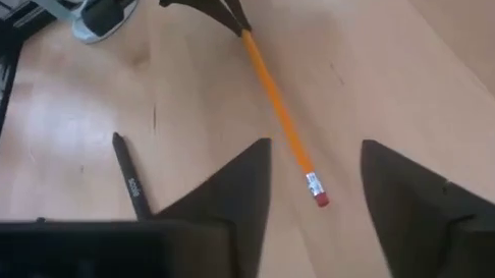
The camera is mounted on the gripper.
Straight-line distance, gripper fingertips to the red eraser?
About 0.106 m
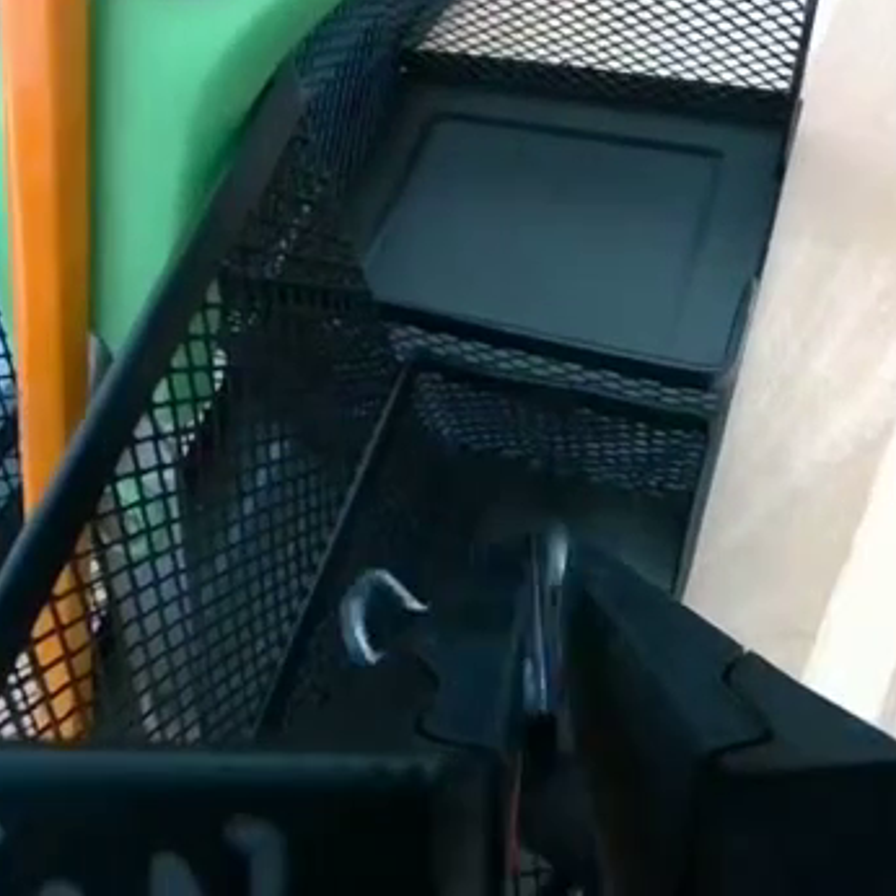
Straight-line distance, gripper fingertips to the orange pencil?
About 0.087 m
